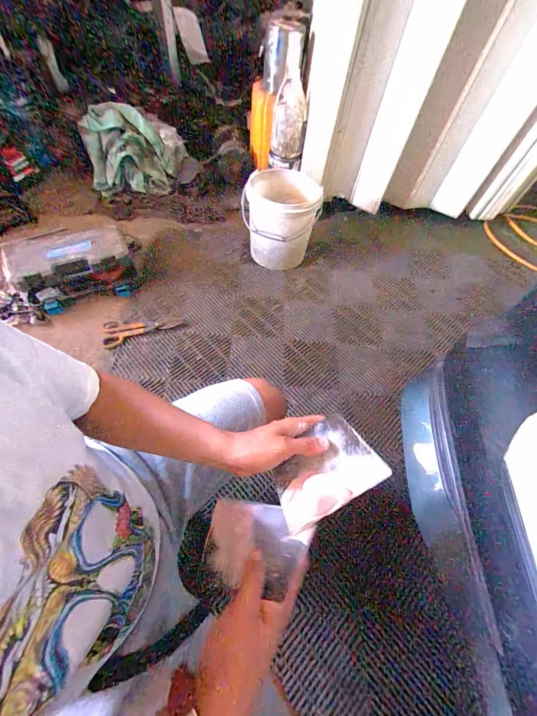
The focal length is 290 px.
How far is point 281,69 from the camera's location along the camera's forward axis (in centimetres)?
124.7

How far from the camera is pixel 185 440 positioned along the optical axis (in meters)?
0.385

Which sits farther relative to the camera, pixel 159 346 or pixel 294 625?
pixel 159 346

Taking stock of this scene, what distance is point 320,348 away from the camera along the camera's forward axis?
43.93 inches

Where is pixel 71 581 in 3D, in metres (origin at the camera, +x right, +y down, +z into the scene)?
(-0.196, 0.222, 0.288)

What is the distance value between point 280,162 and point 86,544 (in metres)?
1.553

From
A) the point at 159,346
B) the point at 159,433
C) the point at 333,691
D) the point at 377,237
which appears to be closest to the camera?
the point at 159,433

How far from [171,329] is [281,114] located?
1048 mm

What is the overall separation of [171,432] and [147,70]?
1678 millimetres

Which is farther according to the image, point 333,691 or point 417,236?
point 417,236

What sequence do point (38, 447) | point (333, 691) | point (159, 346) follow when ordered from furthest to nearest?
point (159, 346), point (333, 691), point (38, 447)

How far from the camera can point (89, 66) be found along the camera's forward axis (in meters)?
1.298

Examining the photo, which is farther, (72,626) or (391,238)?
(391,238)

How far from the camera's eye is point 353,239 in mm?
1210

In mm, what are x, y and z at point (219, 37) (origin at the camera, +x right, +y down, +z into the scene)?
(-219, -1420, 1285)

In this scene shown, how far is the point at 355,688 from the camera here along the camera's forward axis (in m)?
0.664

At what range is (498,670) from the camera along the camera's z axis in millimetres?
596

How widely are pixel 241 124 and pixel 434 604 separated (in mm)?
2126

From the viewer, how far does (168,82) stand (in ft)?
4.670

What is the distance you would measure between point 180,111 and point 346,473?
1.814m

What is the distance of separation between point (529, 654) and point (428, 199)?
5.690ft

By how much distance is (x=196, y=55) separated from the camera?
133.7cm

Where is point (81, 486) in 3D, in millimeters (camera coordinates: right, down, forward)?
(-197, 135, 306)
